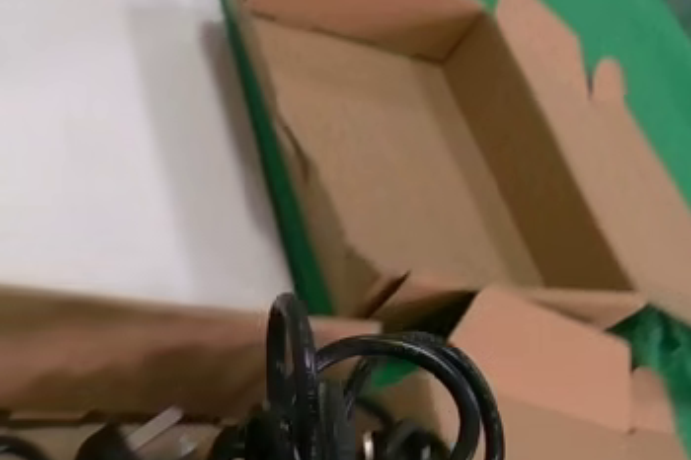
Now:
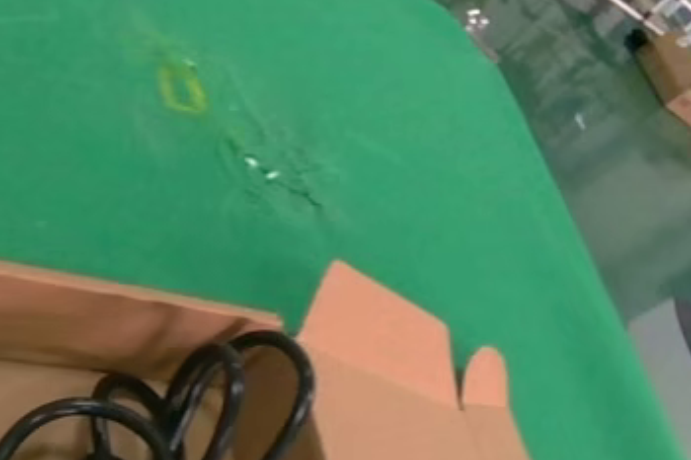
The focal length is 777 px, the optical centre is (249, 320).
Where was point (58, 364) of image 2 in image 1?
[350, 39]
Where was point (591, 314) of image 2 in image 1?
[682, 59]
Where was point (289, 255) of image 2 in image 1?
hidden
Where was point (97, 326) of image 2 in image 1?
[379, 3]
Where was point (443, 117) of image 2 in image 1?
out of view
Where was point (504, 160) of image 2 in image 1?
out of view
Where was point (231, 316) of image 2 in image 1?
out of view
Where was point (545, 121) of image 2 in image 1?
out of view
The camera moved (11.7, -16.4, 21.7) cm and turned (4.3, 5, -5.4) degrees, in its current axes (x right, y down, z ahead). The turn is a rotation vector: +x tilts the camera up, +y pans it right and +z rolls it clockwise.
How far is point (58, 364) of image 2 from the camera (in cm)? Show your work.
In image 1: (350, 39)
Lens distortion: small
With the camera's turn undone = (350, 39) rotated by (-4.3, -5, 5.4) degrees = (303, 113)
Disparity in y = 113 − 364 = -251 px
Pixels from centre = 113 − 320 = -207 px
Depth = (focal length × move down − pixels from centre × move ahead) ÷ disparity = (777 × (-16.4) − (-207) × 21.7) ÷ (-251) = (-12742.8 − (-4491.9)) ÷ (-251) = -8250.9 ÷ (-251) = 32.9 cm
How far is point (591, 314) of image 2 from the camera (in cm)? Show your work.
In image 1: (682, 59)
Lens distortion: small
With the camera's turn undone = (682, 59) rotated by (-4.3, -5, 5.4) degrees = (608, 168)
Disparity in y = 168 − 314 = -146 px
Pixels from centre = 168 − 320 = -152 px
Depth = (focal length × move down − pixels from centre × move ahead) ÷ disparity = (777 × (-16.4) − (-152) × 21.7) ÷ (-146) = (-12742.8 − (-3298.4)) ÷ (-146) = -9444.4 ÷ (-146) = 64.7 cm
